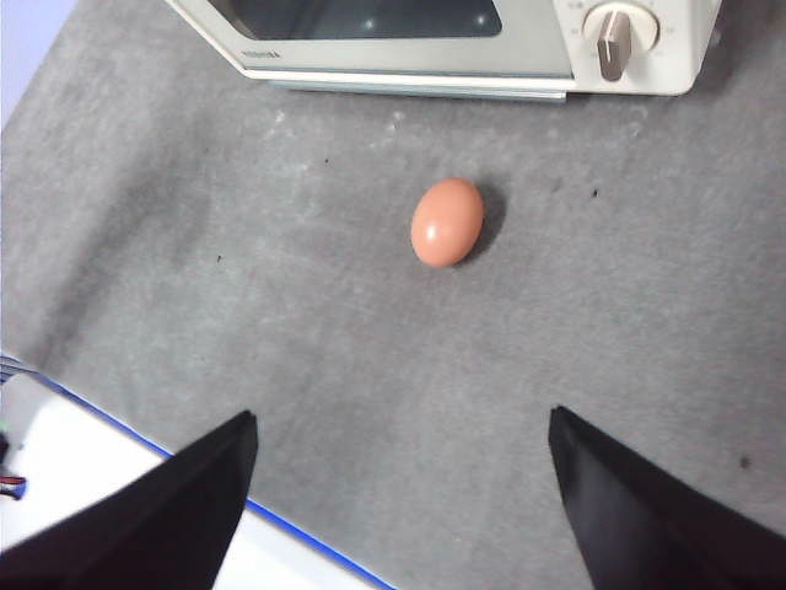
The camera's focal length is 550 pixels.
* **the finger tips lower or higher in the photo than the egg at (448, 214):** Lower
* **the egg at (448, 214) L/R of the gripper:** Right
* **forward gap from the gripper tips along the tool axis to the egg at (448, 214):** 22.5 cm
